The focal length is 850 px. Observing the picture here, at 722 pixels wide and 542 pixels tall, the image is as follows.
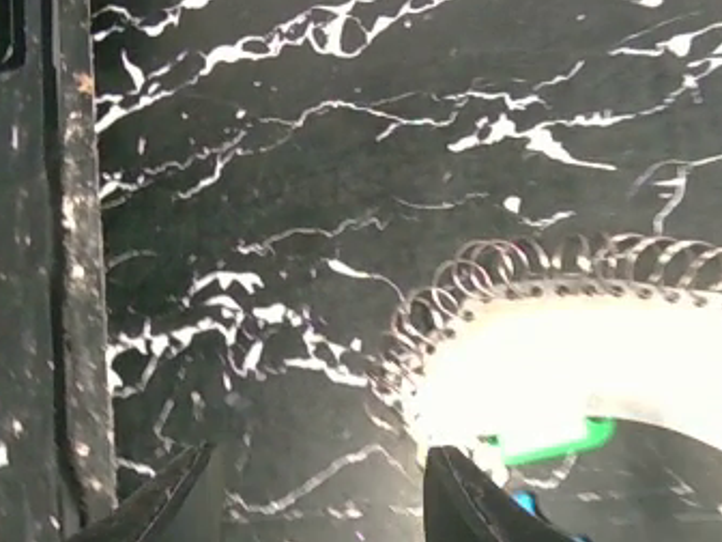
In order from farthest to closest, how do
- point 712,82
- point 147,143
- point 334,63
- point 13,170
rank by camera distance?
1. point 13,170
2. point 147,143
3. point 334,63
4. point 712,82

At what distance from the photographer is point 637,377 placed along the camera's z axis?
304mm

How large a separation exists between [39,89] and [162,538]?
39.8 centimetres

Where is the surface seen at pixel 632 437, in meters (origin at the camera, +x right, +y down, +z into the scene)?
(0.098, 0.060, 0.302)

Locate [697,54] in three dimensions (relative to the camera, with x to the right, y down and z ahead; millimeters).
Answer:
(123, -78, 320)

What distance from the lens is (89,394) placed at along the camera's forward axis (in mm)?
396

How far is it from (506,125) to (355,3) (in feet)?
0.298

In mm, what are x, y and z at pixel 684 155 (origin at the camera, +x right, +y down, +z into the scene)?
(117, -41, 315)

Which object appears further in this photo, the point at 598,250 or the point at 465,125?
the point at 465,125

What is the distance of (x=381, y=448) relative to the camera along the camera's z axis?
0.335 m

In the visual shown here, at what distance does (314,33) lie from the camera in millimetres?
382

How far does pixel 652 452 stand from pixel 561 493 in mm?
35

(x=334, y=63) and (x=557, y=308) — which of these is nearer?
(x=557, y=308)

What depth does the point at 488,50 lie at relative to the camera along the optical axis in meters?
0.350

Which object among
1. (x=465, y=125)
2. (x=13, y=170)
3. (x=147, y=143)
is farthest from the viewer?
(x=13, y=170)

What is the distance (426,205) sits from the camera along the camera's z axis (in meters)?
0.348

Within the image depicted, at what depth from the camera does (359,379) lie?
0.344 metres

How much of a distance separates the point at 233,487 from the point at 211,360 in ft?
0.186

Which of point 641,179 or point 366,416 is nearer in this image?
point 641,179

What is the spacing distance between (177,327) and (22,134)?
148mm

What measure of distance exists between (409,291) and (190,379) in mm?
108

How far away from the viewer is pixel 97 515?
388mm

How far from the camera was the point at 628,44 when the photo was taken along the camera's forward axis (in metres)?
0.330
